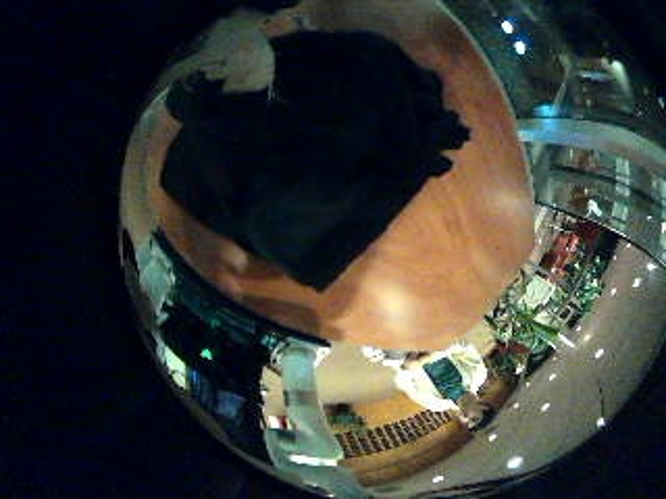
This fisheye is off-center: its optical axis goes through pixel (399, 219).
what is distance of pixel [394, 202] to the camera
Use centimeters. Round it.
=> 18 centimeters
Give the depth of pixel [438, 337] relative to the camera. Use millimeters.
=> 434 millimeters
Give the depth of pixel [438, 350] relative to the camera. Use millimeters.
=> 487 millimeters
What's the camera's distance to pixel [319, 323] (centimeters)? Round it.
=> 23 centimeters
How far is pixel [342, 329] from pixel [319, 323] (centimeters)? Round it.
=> 5 centimeters
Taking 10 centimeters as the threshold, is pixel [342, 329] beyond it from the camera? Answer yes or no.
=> Yes
